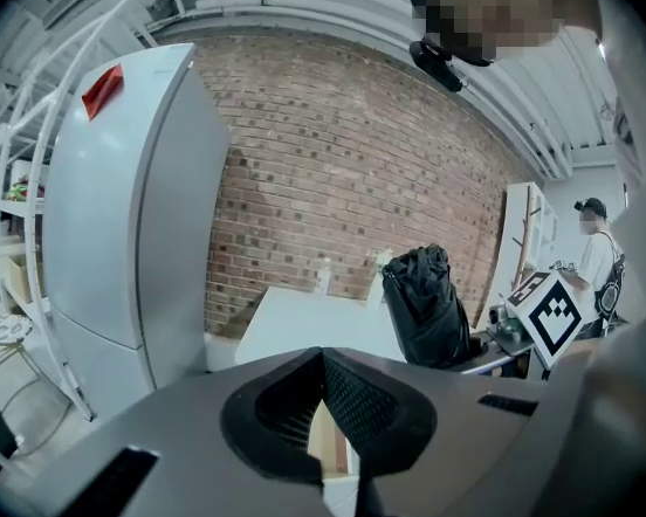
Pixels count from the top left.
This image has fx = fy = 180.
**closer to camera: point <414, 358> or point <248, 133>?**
point <414, 358>

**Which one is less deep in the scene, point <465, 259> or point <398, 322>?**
point <398, 322>

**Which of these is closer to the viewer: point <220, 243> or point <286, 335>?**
point <286, 335>

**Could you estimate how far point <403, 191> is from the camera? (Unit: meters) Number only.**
0.99

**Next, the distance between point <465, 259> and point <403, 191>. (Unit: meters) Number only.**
0.74

